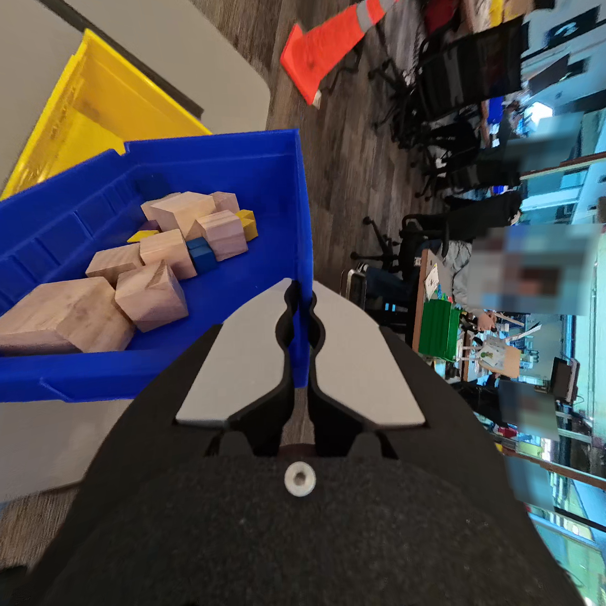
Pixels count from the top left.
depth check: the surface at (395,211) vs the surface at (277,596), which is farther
The surface at (395,211)

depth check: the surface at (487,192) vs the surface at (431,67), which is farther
The surface at (487,192)

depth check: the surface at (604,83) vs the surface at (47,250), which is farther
The surface at (604,83)

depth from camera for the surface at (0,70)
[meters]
0.28 meters

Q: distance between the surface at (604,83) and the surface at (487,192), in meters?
3.01 meters

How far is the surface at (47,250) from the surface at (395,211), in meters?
2.99 meters

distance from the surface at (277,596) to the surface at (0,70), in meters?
0.50 meters

